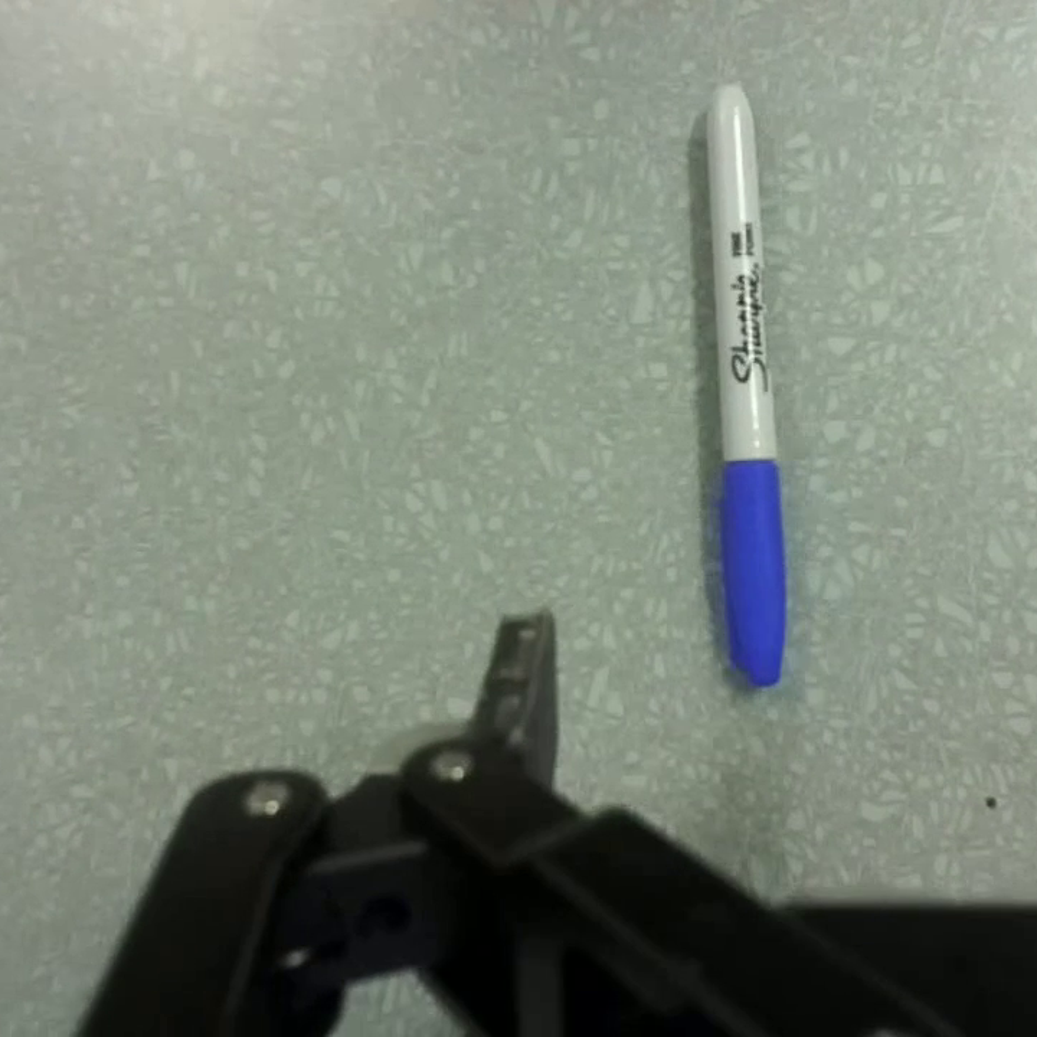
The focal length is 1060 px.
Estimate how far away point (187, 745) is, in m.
0.275
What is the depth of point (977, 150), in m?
0.246
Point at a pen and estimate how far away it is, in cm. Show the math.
Pixel: (746, 403)
Edge pixels: (734, 85), (757, 688)
Apparent size = sqrt((757 - 734)^2 + (688 - 85)^2) = 603 px
True size: about 14.2 cm
Distance = focal length * true size / apparent size = 1060 * 14.2 / 603 = 25.0 cm
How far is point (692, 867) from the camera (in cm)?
9.2
